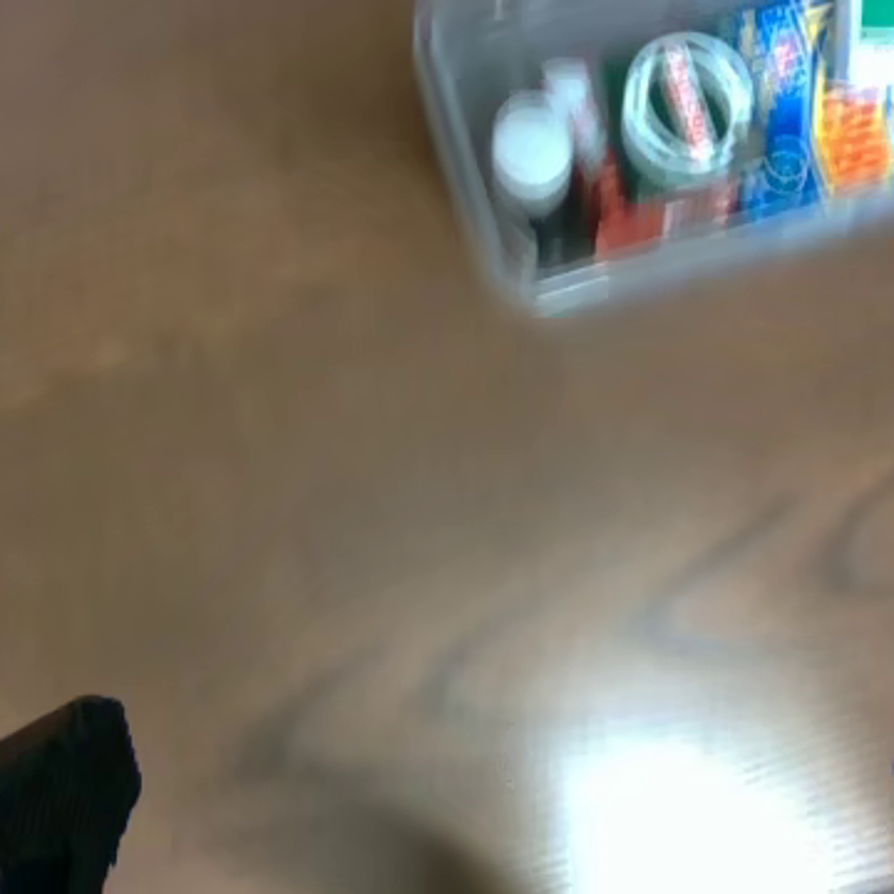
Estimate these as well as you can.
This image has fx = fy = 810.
The white cap appears at a camera distance of 300 mm.
The longest measurement of the white cap is around 45 mm.
The estimated width of the white cap is 30 mm.
